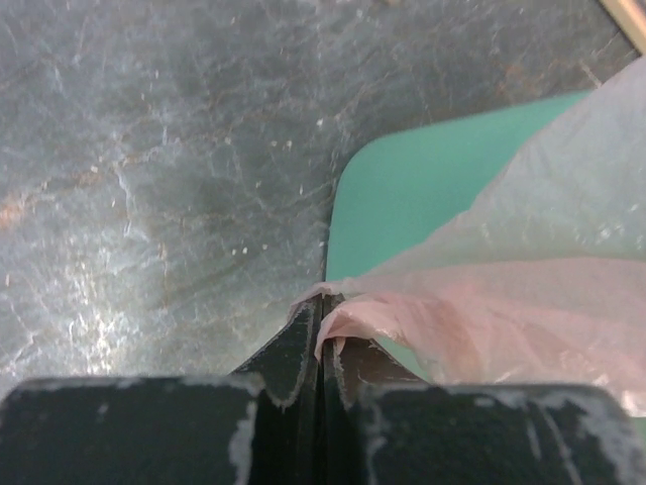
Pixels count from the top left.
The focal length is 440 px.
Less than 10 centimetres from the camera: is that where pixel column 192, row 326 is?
no
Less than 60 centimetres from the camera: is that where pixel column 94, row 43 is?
yes
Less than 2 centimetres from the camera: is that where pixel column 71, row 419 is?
no
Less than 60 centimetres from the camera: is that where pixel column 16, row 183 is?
yes
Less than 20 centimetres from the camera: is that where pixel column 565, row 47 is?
no
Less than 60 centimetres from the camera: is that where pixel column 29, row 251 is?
yes
